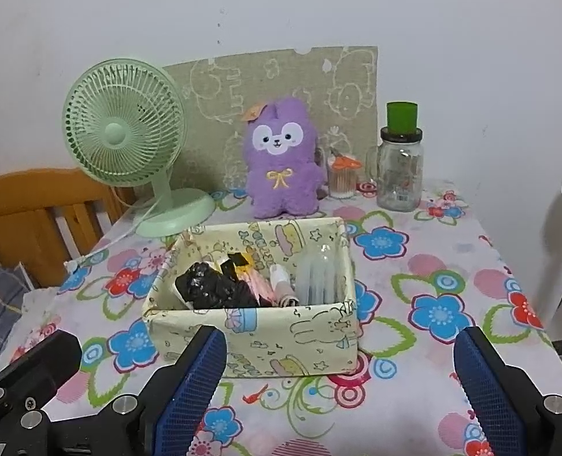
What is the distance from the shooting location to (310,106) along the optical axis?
668 millimetres

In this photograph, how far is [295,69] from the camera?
0.63 meters

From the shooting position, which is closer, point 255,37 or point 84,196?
point 255,37

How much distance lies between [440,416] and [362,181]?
526mm

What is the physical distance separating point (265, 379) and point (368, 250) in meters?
0.26

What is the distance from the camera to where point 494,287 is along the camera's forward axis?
0.40 metres

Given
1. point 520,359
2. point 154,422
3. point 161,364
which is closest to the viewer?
point 154,422

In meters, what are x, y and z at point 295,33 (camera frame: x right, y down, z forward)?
(0.016, -0.365, 0.600)

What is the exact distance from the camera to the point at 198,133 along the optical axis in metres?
0.72

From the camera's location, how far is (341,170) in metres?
0.64

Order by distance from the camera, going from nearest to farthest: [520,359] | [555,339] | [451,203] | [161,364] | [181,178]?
[520,359]
[161,364]
[451,203]
[181,178]
[555,339]

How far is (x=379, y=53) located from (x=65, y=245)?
954mm

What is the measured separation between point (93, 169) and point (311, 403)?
1.608ft

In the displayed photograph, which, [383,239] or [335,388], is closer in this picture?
[335,388]

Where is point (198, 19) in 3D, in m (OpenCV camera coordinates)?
(-0.177, -0.405, 0.601)

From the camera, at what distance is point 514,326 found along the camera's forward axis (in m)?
0.34

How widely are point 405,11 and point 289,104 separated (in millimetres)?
287

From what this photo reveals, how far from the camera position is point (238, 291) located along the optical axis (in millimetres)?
346

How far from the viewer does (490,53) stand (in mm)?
554

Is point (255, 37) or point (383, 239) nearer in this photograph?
point (383, 239)

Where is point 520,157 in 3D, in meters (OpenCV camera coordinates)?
(0.519, -0.162, 0.645)

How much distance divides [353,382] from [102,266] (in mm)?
466

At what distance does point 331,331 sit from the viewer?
293mm
